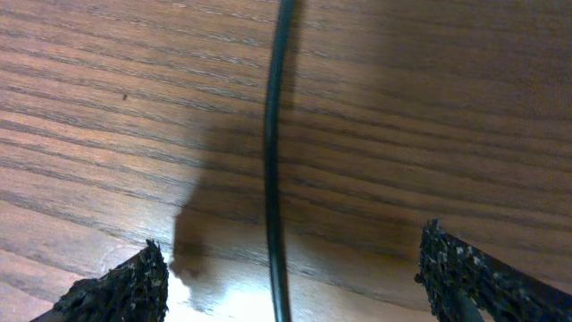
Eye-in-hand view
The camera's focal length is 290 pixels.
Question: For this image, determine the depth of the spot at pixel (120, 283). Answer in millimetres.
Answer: Roughly 69 mm.

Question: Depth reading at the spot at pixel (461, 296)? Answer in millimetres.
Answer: Roughly 68 mm.

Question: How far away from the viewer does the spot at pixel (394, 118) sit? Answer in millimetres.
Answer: Roughly 102 mm.

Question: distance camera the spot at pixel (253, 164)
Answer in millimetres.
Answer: Roughly 105 mm.

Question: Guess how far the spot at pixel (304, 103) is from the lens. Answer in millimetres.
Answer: Roughly 103 mm.

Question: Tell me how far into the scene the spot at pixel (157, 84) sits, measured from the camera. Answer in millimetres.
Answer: Roughly 104 mm.

